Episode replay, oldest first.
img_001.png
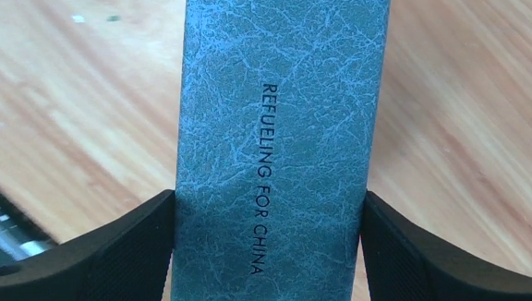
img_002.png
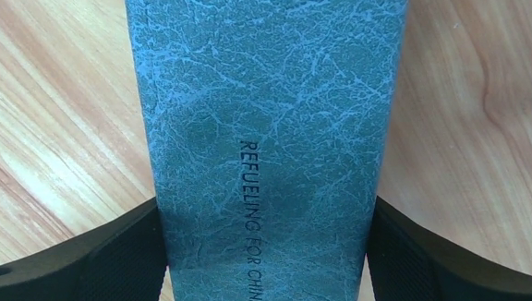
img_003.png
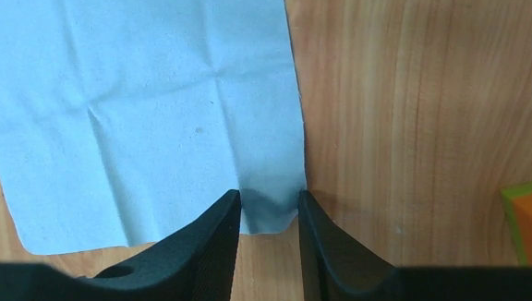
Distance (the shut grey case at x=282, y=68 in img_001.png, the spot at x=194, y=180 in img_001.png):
1.9 inches
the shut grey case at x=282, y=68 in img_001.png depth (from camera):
5.0 inches
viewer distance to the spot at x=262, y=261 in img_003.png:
6.3 inches
